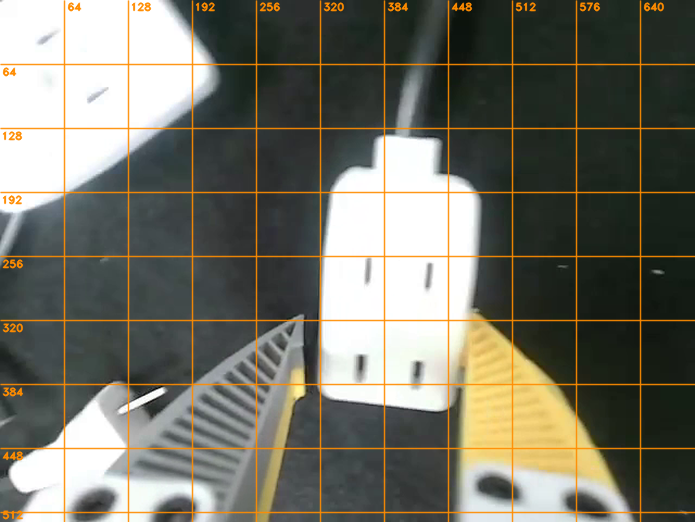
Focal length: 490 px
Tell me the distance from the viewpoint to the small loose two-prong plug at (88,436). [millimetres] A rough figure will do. 121
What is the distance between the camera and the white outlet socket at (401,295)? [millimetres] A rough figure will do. 100
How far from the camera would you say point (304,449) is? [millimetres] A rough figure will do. 133
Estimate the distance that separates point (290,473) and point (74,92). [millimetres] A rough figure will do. 106
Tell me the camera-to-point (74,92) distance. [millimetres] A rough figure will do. 91
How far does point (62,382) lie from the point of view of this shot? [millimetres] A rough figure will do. 132
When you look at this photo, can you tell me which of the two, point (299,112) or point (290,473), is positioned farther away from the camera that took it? point (290,473)
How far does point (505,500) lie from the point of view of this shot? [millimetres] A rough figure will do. 73
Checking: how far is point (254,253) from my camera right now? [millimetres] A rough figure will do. 120
